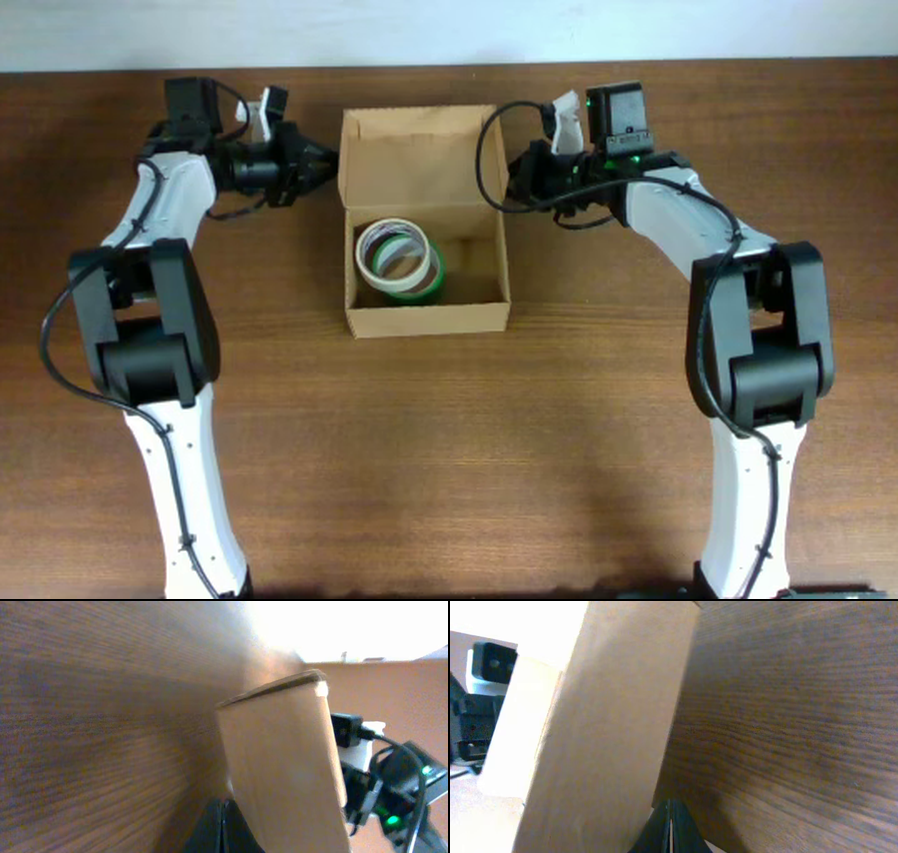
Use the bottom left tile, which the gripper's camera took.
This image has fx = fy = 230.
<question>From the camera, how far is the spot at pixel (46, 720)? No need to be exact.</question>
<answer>approximately 9 cm</answer>
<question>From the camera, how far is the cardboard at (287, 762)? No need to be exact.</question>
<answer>approximately 12 cm</answer>
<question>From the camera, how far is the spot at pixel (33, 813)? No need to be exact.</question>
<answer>approximately 9 cm</answer>
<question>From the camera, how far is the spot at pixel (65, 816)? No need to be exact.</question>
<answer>approximately 11 cm</answer>
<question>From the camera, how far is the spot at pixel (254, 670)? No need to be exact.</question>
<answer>approximately 33 cm</answer>
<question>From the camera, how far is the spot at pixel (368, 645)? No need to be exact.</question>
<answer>approximately 67 cm</answer>
